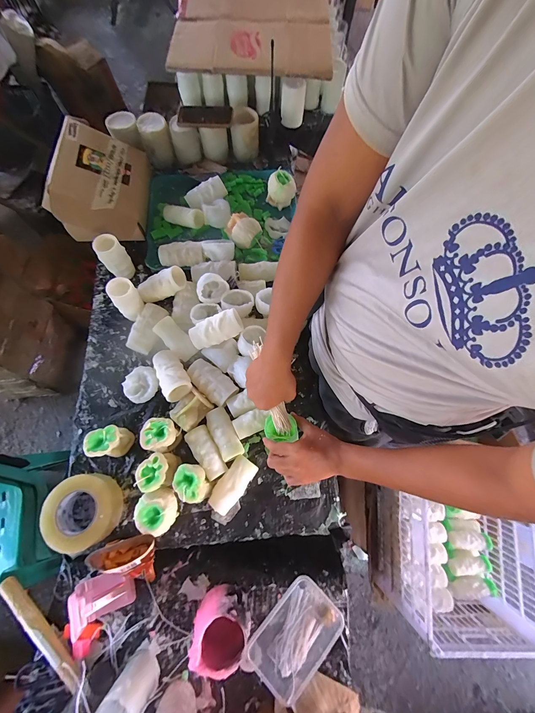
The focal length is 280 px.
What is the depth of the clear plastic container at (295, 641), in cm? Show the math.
Opposite edges: (325, 594), (262, 682)
Actual size ≈ 19.8 cm
Size in pixels = √((325 - 262)² + (682 - 594)²) = 108 px
Distance = focal length · actual size / size in pixels = 280 · 19.8 / 108 = 51.3 cm
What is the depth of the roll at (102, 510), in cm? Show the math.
Opposite edges: (40, 514), (122, 514)
Actual size ≈ 16.7 cm
Size in pixels = 122 - 40 = 82 px
Distance = focal length · actual size / size in pixels = 280 · 16.7 / 82 = 57.0 cm
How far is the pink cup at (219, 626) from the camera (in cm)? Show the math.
Opposite edges: (229, 585), (204, 677)
Actual size ≈ 16.4 cm
Size in pixels = √((229 - 204)² + (677 - 585)²) = 95 px
Distance = focal length · actual size / size in pixels = 280 · 16.4 / 95 = 48.3 cm
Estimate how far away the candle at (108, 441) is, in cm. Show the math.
Opposite edges: (83, 441), (135, 441)
Actual size ≈ 11.1 cm
Size in pixels = 135 - 83 = 52 px
Distance = focal length · actual size / size in pixels = 280 · 11.1 / 52 = 59.8 cm
